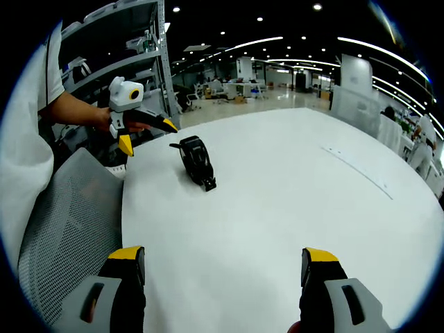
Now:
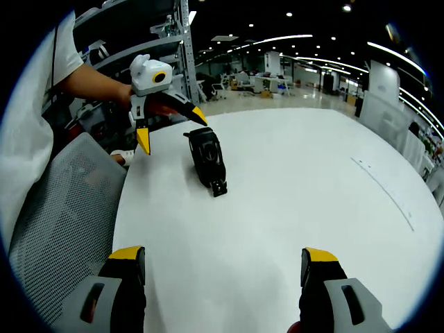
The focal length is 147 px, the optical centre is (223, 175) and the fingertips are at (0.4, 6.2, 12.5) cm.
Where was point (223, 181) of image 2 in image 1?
[212, 178]
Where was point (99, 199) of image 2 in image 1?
[101, 209]
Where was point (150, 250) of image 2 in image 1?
[150, 251]
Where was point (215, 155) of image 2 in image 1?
[204, 157]
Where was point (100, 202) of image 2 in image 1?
[102, 213]
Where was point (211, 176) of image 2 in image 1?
[202, 175]
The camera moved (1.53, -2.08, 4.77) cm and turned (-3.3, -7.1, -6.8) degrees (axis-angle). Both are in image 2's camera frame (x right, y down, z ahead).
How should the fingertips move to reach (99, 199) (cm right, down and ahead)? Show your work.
Same point in image 1: (101, 209)
Lens distortion: too large to triangulate
Depth ≈ 21.2 cm
Right of the camera ≈ -24.7 cm
Down from the camera ≈ 4.7 cm
Offset = (right, down, depth) - fingertips = (-24.7, 4.7, 21.2) - (0.4, 6.2, 12.5) = (-25.1, -1.5, 8.7) cm
Is that point where the fingertips would close? no
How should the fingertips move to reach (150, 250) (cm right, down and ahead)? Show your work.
Same point in image 1: (150, 251)
Lens distortion: too large to triangulate
Depth ≈ 16.6 cm
Right of the camera ≈ -10.2 cm
Down from the camera ≈ 10.3 cm
Offset = (right, down, depth) - fingertips = (-10.2, 10.3, 16.6) - (0.4, 6.2, 12.5) = (-10.6, 4.1, 4.1) cm
Is that point where the fingertips would close? no
